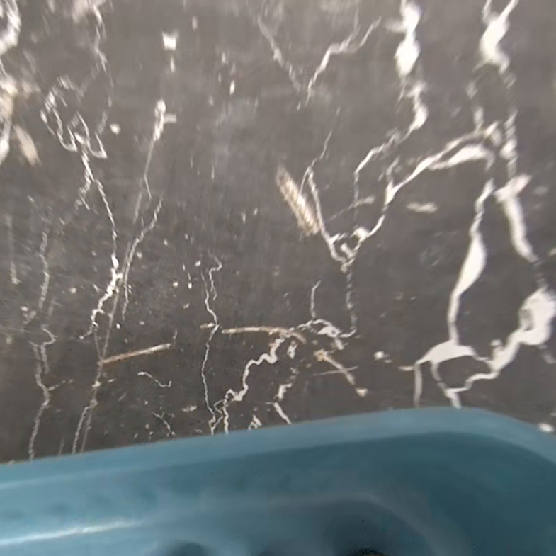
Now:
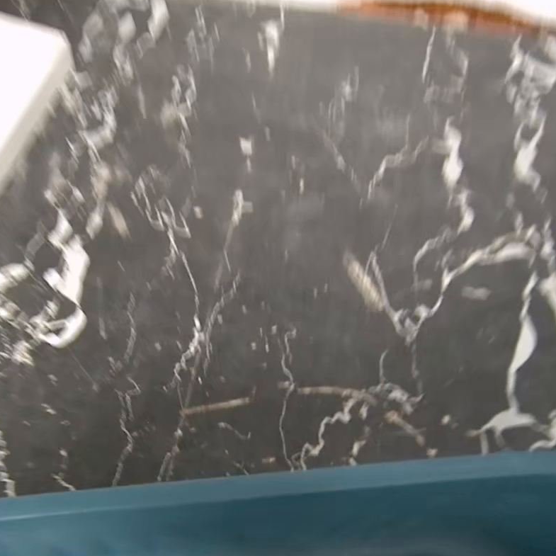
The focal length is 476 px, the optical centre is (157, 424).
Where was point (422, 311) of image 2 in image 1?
[361, 233]
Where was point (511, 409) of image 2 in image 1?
[451, 339]
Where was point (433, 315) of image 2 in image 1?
[372, 237]
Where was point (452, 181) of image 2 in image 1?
[405, 71]
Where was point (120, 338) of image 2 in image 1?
[33, 284]
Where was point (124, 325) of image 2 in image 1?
[37, 269]
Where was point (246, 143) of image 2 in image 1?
[169, 38]
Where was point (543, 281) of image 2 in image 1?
[500, 188]
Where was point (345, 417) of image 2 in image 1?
[272, 358]
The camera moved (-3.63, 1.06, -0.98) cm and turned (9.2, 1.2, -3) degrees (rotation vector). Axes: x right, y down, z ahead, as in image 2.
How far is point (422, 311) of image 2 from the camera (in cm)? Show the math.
In image 1: (361, 233)
Lens distortion: small, but non-square pixels can throw off triangulation
Estimated depth ~ 20.5 cm
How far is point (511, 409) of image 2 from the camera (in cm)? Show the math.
In image 1: (451, 339)
Lens distortion: small, but non-square pixels can throw off triangulation
Estimated depth ~ 19.1 cm
